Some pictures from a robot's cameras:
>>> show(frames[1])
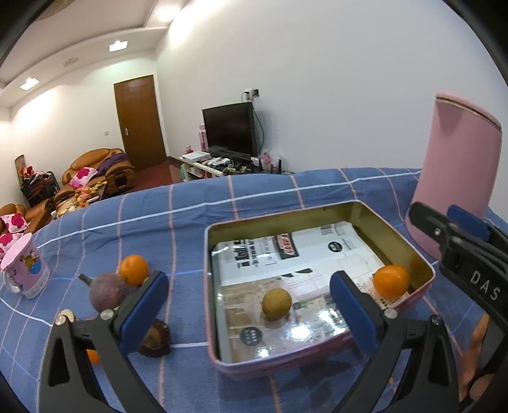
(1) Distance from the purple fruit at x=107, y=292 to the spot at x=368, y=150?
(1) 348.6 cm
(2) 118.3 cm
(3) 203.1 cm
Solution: (2) 118.3 cm
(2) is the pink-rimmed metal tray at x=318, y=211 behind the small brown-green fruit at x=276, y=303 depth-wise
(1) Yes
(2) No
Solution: (1) Yes
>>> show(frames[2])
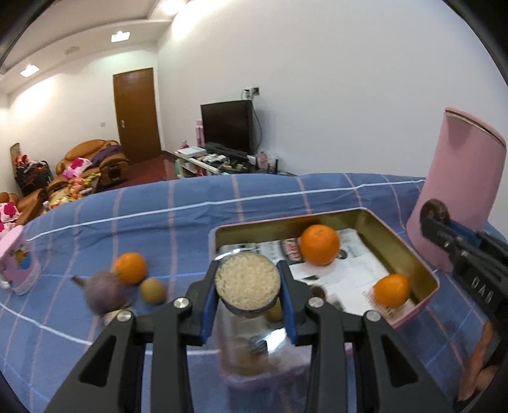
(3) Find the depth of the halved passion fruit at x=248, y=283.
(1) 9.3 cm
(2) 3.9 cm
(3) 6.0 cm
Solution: (1) 9.3 cm
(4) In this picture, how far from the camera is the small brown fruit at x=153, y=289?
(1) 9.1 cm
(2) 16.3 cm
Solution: (2) 16.3 cm
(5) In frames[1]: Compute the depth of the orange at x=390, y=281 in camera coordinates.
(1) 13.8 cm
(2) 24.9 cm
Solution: (1) 13.8 cm
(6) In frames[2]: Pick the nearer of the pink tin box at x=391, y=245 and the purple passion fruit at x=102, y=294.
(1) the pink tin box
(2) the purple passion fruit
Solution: (2) the purple passion fruit
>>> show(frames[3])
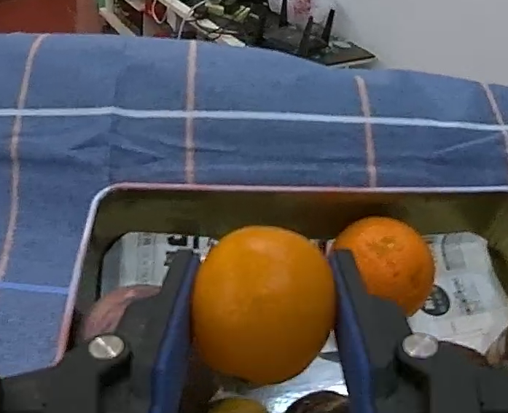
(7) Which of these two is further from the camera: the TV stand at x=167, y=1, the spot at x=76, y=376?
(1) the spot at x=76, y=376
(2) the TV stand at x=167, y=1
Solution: (2) the TV stand at x=167, y=1
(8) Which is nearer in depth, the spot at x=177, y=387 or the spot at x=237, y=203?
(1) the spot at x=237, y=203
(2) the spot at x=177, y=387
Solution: (2) the spot at x=177, y=387
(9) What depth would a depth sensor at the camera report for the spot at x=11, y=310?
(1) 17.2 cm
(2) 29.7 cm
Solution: (1) 17.2 cm
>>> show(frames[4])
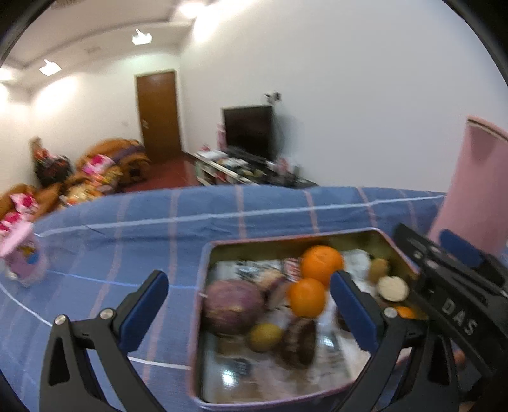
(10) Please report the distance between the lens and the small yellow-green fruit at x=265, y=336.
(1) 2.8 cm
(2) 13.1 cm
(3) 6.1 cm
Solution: (2) 13.1 cm
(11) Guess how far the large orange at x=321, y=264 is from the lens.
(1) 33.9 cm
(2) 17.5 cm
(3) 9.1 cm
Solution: (2) 17.5 cm
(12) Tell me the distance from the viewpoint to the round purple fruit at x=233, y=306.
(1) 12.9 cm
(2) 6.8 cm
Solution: (1) 12.9 cm
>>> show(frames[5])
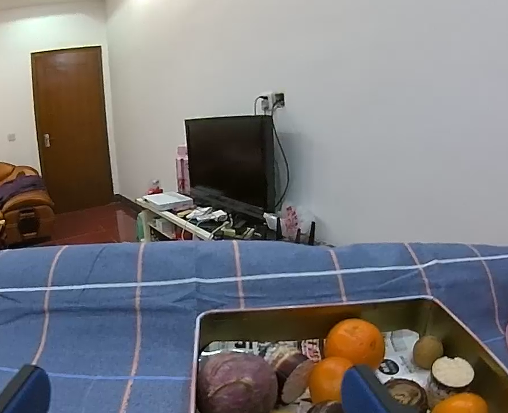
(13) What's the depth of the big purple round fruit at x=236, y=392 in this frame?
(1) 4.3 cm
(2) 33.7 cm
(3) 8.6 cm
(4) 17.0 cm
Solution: (4) 17.0 cm
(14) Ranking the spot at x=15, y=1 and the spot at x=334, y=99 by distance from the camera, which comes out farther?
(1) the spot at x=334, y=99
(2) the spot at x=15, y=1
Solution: (2) the spot at x=15, y=1
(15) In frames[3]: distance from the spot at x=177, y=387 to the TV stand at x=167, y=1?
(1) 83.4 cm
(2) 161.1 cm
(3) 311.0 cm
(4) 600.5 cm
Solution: (2) 161.1 cm
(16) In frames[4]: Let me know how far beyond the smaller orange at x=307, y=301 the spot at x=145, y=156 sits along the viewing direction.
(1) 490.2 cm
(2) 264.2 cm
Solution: (2) 264.2 cm
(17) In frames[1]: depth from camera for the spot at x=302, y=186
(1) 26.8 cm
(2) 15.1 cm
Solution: (1) 26.8 cm
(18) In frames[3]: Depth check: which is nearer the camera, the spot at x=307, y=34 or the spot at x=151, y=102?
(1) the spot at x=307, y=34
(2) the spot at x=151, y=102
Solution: (2) the spot at x=151, y=102
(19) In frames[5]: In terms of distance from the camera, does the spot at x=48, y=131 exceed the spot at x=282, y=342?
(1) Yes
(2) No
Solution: (1) Yes
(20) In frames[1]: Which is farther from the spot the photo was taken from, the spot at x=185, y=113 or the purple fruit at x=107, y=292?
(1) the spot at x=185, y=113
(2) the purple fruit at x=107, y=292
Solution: (1) the spot at x=185, y=113
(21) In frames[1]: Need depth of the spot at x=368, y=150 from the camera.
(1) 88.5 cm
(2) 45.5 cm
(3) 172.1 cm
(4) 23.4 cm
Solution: (1) 88.5 cm
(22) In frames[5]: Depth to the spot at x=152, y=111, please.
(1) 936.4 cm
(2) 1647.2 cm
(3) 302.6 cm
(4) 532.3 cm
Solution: (3) 302.6 cm
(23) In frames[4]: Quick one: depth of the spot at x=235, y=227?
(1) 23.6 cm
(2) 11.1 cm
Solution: (1) 23.6 cm
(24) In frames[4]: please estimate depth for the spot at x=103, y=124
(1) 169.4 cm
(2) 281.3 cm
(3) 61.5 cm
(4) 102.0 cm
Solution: (2) 281.3 cm
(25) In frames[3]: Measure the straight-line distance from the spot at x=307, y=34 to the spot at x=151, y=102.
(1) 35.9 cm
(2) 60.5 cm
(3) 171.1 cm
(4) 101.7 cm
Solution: (4) 101.7 cm
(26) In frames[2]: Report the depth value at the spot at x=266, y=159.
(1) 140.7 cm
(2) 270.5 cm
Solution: (1) 140.7 cm
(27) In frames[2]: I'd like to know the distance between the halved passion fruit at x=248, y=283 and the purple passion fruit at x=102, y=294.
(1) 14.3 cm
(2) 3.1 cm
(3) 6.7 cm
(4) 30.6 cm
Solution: (1) 14.3 cm
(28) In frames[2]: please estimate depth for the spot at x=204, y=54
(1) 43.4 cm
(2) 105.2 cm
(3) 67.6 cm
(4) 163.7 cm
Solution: (4) 163.7 cm
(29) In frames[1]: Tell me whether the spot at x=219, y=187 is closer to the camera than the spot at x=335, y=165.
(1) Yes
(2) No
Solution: (1) Yes
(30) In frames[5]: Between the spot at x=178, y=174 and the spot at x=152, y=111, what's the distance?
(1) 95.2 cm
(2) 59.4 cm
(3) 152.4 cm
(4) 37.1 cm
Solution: (1) 95.2 cm
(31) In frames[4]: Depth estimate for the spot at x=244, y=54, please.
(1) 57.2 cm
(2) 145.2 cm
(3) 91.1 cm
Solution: (2) 145.2 cm
